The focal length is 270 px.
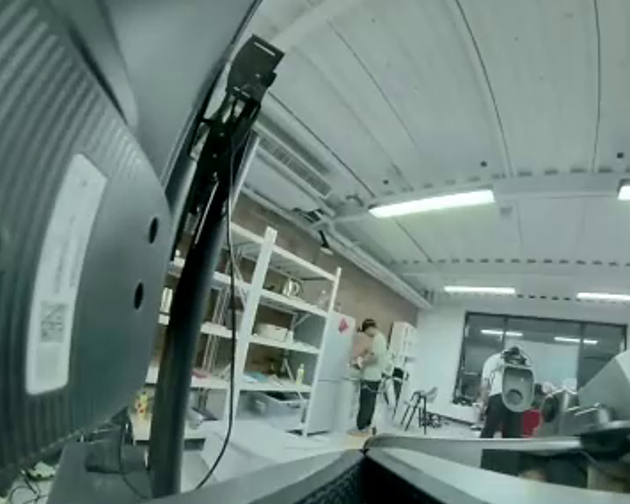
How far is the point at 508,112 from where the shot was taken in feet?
5.238

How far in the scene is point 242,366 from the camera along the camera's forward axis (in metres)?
2.075

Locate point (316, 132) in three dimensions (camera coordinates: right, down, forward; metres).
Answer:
(-0.001, -1.083, 2.453)

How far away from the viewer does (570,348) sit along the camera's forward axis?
11.365 feet

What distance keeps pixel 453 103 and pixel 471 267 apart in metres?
2.880

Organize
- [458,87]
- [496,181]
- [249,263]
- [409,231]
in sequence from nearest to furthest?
[458,87], [496,181], [249,263], [409,231]

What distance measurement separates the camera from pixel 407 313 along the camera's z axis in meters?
5.625

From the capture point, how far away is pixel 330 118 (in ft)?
7.373

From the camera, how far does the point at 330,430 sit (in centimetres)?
283.0

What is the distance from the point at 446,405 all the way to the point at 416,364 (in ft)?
3.525

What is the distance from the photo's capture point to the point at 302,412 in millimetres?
2428

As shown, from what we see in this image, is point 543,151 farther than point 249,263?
No

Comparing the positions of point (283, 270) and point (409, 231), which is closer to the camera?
point (283, 270)

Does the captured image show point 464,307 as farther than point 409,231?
Yes

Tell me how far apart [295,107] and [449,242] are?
2.625 meters

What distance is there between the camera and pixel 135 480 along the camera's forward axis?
44.7 cm

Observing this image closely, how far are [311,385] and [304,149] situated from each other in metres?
2.407

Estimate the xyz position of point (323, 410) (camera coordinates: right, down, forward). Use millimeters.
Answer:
(63, 1844, 2769)

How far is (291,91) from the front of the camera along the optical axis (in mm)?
2086

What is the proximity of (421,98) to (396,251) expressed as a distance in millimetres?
2806

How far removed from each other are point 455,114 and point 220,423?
2.884 metres

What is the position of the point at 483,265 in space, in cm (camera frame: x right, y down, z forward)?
(259.3, 9.6, 370.9)

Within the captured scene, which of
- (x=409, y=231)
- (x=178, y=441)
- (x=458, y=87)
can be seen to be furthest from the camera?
(x=409, y=231)
